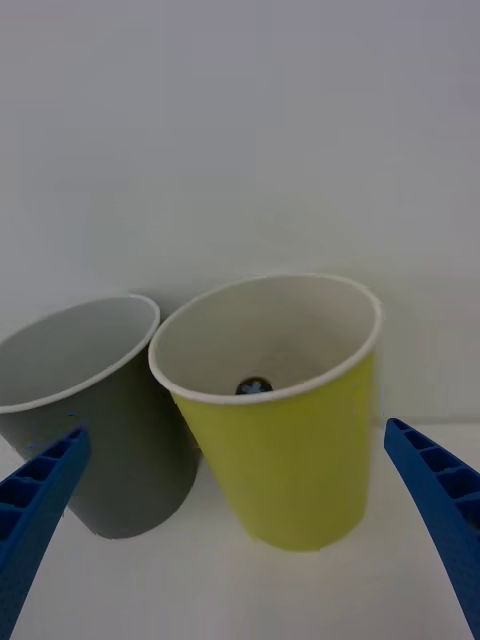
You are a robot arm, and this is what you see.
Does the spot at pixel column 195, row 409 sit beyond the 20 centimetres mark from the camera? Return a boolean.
True
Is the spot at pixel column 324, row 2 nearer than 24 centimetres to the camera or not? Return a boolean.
False
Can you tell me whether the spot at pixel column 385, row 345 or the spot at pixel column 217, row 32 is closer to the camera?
The spot at pixel column 217, row 32
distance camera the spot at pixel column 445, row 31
Around 29.7 centimetres
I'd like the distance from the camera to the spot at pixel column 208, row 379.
Around 43.8 centimetres
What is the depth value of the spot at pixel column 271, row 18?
Around 32.2 centimetres
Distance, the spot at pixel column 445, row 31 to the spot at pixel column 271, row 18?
Around 13.6 centimetres
